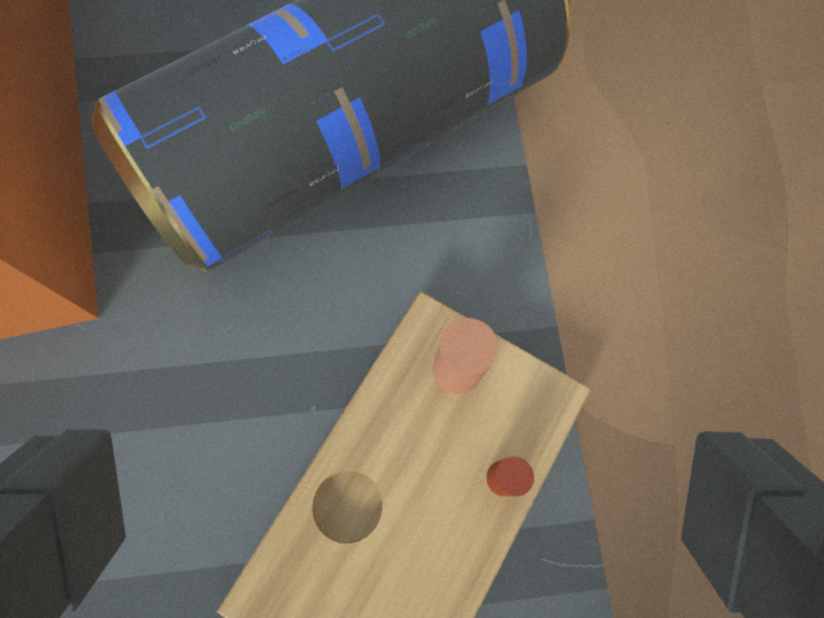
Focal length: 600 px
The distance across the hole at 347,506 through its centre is 2 centimeters.
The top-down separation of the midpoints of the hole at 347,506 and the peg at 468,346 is 5 centimeters.
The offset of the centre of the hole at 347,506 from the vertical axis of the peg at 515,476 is 4 centimeters.
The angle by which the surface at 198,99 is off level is 3 degrees.
